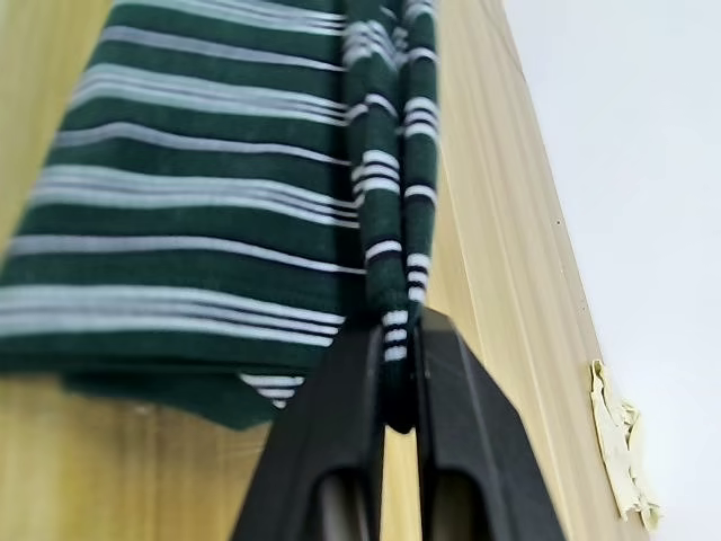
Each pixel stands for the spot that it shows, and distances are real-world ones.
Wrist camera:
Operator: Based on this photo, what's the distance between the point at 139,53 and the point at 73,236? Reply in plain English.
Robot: My estimate is 7.2cm.
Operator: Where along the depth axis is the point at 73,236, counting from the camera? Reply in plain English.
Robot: The camera is 10.7cm from the point at 73,236.
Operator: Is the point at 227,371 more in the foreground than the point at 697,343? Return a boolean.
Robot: True
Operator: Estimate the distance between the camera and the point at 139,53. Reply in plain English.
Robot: About 12.4cm from the camera.
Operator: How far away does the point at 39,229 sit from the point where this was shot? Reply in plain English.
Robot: Close to 10.4cm.
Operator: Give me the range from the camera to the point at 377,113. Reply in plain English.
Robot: Approximately 11.2cm.
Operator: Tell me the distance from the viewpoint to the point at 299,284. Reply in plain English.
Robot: Somewhere near 11.6cm.
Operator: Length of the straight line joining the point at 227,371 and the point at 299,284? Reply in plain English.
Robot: Looks like 3.6cm.
